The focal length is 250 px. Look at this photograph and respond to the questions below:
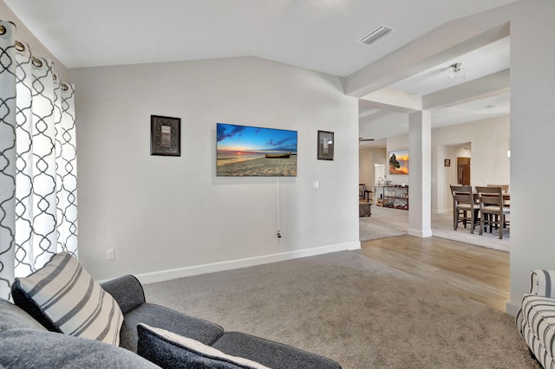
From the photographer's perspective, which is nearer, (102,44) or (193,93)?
(102,44)

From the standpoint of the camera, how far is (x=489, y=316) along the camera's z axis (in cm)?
211

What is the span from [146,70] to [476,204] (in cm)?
669

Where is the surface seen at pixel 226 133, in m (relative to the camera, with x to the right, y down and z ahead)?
(-0.64, -0.64, 3.17)

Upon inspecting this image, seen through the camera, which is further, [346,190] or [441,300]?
[346,190]

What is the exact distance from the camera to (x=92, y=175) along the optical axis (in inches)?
104

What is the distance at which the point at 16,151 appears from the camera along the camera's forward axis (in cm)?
147

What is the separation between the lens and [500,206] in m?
4.75

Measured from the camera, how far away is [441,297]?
2.43 m

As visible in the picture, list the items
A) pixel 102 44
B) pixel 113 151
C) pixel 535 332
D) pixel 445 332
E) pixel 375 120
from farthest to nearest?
pixel 375 120 → pixel 113 151 → pixel 102 44 → pixel 445 332 → pixel 535 332

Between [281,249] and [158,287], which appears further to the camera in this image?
[281,249]

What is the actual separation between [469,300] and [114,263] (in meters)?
3.64

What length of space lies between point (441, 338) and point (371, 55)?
10.4ft

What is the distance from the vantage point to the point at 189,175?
3.04 m

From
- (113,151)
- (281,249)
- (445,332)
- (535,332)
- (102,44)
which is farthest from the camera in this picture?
(281,249)

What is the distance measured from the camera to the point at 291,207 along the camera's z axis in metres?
3.66

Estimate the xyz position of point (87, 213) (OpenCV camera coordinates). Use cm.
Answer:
(-200, 31, 264)

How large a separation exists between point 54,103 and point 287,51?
2.50m

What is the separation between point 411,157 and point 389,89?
1.57 meters

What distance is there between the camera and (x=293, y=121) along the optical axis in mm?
3660

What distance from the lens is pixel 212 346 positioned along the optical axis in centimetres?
115

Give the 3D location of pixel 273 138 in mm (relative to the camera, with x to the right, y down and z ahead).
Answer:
(-54, -639, 3467)

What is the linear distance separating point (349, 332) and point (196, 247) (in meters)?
1.98
